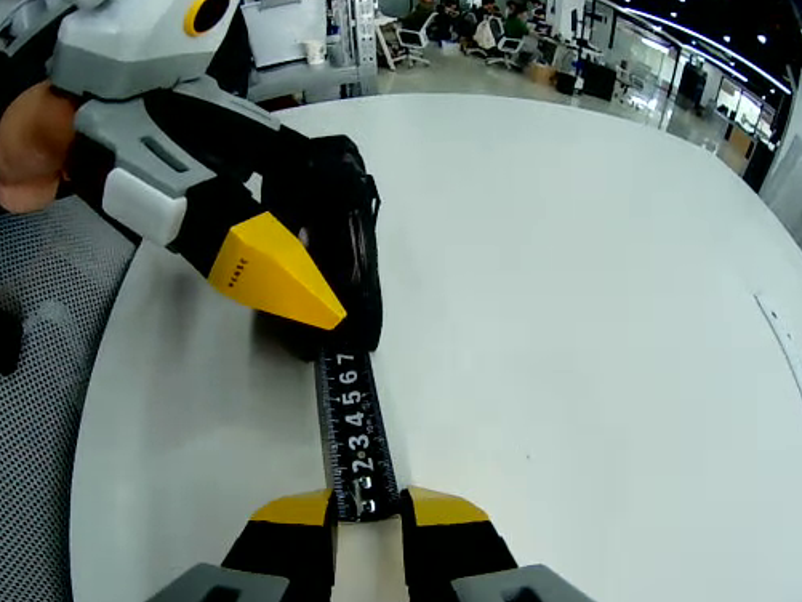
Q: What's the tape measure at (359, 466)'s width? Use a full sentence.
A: The width of the tape measure at (359, 466) is 2.4 centimeters.
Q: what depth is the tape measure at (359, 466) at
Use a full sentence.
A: The depth of the tape measure at (359, 466) is 11.9 centimeters.
